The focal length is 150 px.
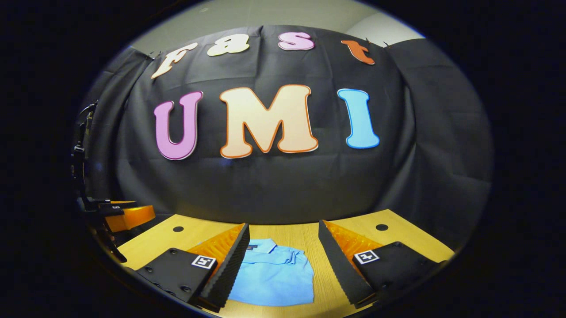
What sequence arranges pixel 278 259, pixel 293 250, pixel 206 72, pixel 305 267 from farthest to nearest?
pixel 206 72 → pixel 293 250 → pixel 278 259 → pixel 305 267

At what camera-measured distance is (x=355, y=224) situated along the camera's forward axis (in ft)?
1.450

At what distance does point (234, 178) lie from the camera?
18.89 inches

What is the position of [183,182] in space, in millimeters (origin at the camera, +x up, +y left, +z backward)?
(-93, 413, -474)

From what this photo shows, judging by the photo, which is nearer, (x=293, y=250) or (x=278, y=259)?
(x=278, y=259)

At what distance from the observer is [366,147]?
0.499 meters

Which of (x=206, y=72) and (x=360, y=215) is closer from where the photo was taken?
(x=206, y=72)

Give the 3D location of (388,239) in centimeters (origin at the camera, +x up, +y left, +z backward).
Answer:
(-28.4, -33.9, -29.3)

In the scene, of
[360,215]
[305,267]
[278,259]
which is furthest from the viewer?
[360,215]

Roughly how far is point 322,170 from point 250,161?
257mm

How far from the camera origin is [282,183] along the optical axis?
0.492 m

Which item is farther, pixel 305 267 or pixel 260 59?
pixel 260 59

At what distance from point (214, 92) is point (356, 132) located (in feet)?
1.934

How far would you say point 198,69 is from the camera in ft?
1.349

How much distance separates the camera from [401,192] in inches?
21.81

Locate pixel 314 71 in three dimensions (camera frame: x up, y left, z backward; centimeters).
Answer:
(44.5, -13.4, -48.2)

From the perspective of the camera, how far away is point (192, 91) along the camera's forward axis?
1.390ft

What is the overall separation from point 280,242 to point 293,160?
32.2cm

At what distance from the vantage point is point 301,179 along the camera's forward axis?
495 millimetres

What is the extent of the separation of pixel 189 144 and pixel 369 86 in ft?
2.782

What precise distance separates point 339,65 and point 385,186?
0.701m

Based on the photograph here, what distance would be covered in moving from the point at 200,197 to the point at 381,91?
1.007m

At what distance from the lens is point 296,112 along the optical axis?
47.5 centimetres
